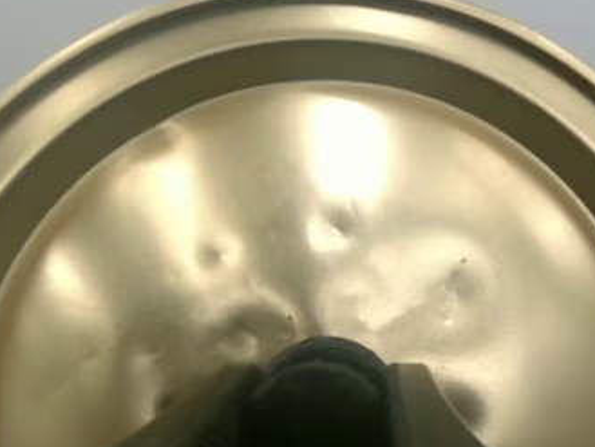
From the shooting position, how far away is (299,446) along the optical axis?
117mm

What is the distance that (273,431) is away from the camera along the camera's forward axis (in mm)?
117

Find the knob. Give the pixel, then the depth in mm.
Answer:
(321, 411), 116 mm

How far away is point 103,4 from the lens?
0.354 metres

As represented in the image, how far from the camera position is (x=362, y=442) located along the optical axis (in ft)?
0.379

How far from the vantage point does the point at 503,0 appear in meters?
0.316
